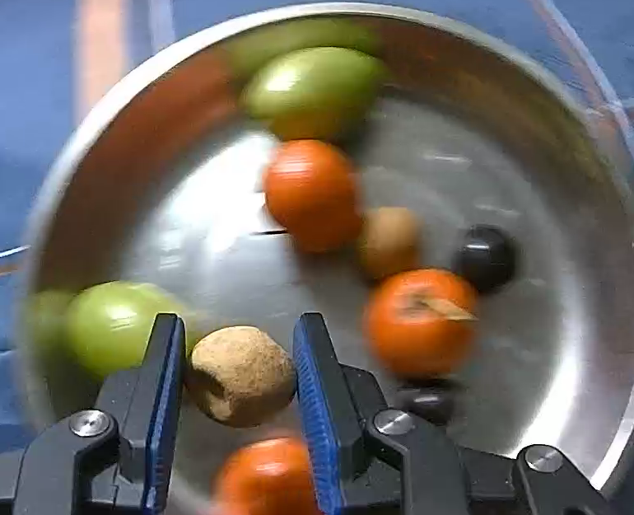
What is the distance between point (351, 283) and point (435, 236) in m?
0.04

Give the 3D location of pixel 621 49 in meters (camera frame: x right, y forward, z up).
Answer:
(0.168, 0.219, 0.103)

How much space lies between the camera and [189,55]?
0.616 feet

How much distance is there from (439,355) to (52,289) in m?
0.14

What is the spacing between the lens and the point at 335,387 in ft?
0.32

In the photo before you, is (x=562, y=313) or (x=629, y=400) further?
(x=562, y=313)

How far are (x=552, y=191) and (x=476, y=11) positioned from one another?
102 mm

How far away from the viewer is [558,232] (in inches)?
7.45

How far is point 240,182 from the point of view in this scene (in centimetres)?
20.5

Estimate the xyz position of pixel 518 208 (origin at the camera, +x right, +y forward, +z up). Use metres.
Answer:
(0.084, 0.196, 0.018)

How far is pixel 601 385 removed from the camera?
0.16m

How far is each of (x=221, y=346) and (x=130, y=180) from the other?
4.38 inches

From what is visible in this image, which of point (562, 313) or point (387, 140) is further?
point (387, 140)

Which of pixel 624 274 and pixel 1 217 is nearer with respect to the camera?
pixel 624 274

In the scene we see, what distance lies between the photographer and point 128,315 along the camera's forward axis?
0.16m

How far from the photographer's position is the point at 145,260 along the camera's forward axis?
19.5 cm

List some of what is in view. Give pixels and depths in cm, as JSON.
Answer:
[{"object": "brown kiwi", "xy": [242, 374], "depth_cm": 10.8}, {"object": "bowl", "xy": [623, 194], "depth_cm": 16.5}]

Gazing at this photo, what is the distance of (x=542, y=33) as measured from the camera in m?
0.22
